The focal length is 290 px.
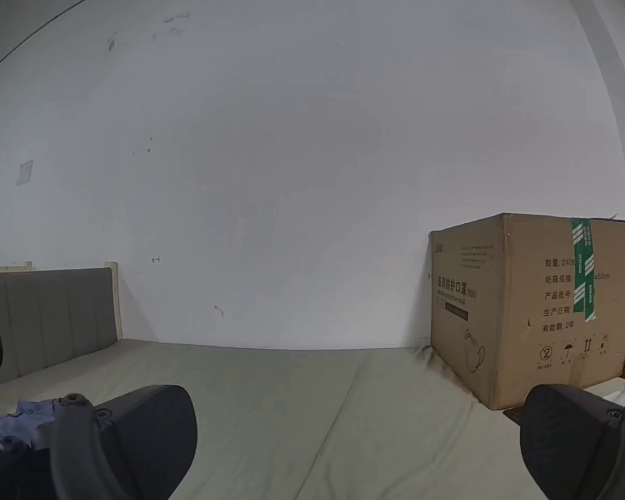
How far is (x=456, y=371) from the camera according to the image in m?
0.839

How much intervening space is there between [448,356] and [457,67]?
138.5cm

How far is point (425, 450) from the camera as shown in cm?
45.8

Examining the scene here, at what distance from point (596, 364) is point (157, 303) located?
68.60 inches

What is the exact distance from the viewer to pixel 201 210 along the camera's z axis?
1.276m

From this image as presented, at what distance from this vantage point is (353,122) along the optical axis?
122.5 centimetres

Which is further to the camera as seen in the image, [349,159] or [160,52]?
[160,52]

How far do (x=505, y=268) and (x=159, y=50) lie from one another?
200.4 centimetres

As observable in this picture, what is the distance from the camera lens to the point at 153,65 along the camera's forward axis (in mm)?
1335

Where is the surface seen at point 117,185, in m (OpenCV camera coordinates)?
(-1.046, -0.335, 1.326)

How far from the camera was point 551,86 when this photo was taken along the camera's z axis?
112.3 centimetres

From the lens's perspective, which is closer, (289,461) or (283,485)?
(283,485)

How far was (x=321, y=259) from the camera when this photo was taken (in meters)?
1.224

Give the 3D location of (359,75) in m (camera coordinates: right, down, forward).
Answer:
(0.200, -0.836, 1.228)

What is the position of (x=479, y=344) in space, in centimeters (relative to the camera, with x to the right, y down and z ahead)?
(45.1, 26.3, 68.2)

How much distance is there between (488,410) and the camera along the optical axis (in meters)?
0.561

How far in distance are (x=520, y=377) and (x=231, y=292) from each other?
3.685 feet

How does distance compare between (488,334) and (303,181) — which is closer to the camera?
(488,334)

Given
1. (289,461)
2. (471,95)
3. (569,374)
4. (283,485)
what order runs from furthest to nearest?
(471,95)
(569,374)
(289,461)
(283,485)

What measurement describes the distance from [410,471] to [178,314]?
118.5 cm

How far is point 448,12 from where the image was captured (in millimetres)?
1190

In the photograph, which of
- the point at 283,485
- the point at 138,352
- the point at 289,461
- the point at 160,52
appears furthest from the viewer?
the point at 160,52

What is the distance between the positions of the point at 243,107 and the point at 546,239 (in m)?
1.328
